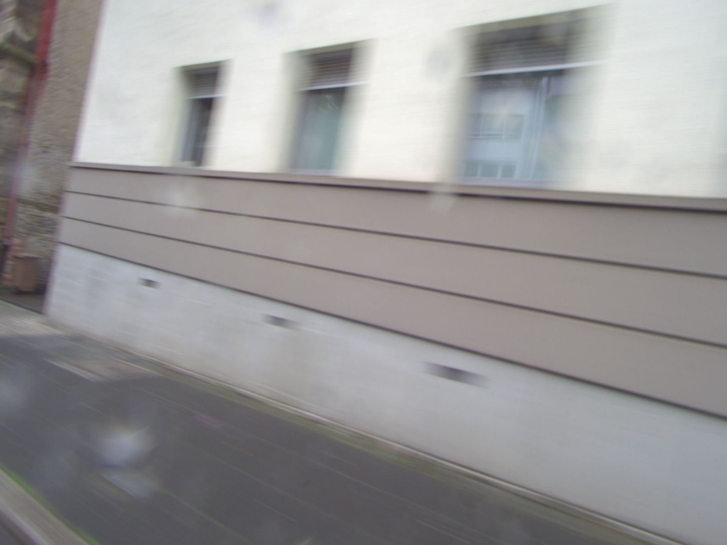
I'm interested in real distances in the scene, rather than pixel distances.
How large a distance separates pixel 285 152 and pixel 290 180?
66 centimetres

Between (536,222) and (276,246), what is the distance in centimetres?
279

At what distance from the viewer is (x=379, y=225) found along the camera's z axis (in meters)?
4.29

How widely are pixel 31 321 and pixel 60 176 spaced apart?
5.54 metres

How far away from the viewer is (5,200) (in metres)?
11.1

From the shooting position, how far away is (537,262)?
3409 millimetres

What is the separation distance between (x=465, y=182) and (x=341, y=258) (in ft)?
4.58

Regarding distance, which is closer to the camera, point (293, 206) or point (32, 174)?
point (293, 206)

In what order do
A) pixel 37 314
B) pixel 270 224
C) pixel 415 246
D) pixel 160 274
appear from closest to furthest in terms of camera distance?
pixel 415 246 < pixel 270 224 < pixel 160 274 < pixel 37 314

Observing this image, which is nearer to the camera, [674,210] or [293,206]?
[674,210]

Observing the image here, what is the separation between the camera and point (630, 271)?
3.03 metres

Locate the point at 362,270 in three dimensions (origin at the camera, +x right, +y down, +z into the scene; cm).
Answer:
(0, -1, 435)

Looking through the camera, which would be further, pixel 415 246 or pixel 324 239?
pixel 324 239

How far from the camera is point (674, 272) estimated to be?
2.92m

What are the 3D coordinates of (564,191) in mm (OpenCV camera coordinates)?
(1527, -593, 3327)

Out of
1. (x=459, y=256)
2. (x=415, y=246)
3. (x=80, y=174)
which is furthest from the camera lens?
(x=80, y=174)

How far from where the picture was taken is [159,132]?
661cm

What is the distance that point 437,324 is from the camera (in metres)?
3.81

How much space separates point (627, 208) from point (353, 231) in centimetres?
238

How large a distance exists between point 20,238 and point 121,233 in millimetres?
6567

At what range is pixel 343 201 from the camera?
179 inches

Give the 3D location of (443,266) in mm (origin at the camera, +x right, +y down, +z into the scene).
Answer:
(698, -45, 3847)

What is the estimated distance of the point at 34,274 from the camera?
11145 mm
